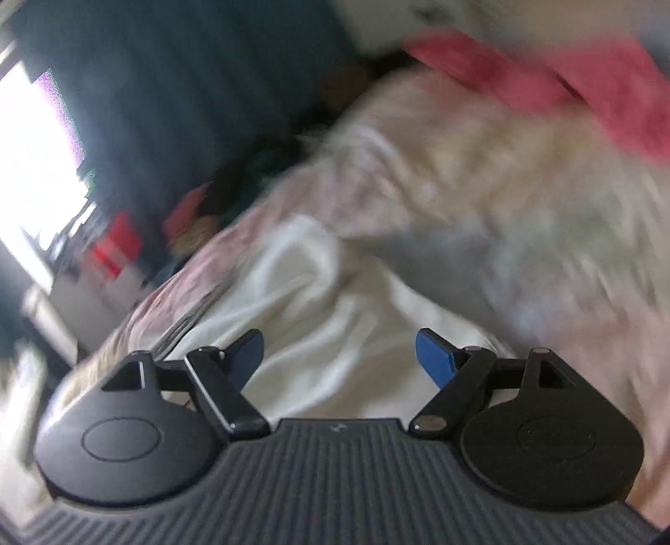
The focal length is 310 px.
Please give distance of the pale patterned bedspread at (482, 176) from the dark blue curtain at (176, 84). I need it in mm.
1537 millimeters
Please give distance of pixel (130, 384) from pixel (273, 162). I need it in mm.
1235 millimeters
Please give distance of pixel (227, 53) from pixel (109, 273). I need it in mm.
1210 millimeters
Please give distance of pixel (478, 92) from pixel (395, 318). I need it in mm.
569 millimeters
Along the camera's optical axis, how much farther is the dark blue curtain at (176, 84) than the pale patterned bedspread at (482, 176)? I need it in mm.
837 millimeters
